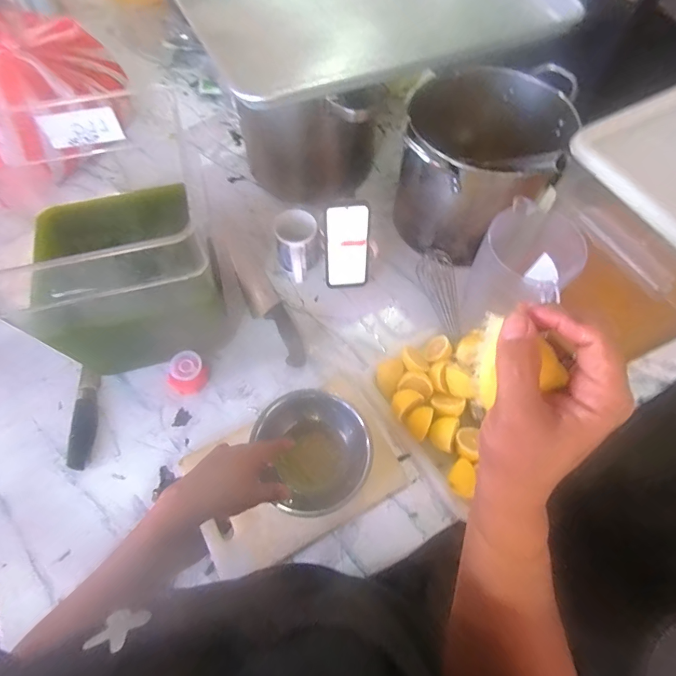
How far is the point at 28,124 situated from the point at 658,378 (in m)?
1.232

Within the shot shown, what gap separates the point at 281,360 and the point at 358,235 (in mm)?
257

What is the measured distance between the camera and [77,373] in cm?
69.2

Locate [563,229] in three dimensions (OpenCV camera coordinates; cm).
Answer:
(34.7, -16.7, 61.3)

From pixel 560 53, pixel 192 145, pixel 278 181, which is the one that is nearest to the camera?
pixel 278 181

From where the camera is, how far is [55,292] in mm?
447

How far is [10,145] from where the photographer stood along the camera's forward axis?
0.761 m

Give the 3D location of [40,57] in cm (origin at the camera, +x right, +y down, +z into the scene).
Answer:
(-63.1, -59.6, 84.7)

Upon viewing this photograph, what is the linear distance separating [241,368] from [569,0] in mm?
821

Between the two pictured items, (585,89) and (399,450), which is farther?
(585,89)

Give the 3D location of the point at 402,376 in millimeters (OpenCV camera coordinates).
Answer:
(107, 64, 663)

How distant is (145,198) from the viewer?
65.8 centimetres

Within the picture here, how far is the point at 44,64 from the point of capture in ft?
2.747

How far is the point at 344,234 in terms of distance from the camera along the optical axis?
2.297ft

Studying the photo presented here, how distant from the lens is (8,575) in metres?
0.561

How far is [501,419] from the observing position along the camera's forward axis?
0.215 m

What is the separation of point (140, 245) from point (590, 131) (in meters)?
0.558

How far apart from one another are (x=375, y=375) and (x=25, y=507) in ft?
1.873

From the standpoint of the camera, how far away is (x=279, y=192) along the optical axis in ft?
2.903

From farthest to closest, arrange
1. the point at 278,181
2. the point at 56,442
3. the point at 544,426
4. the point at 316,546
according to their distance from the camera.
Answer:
the point at 278,181 → the point at 56,442 → the point at 316,546 → the point at 544,426

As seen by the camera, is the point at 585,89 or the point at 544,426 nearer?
the point at 544,426

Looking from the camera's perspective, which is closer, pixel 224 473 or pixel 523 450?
pixel 523 450

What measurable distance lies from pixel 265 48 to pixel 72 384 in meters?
0.652
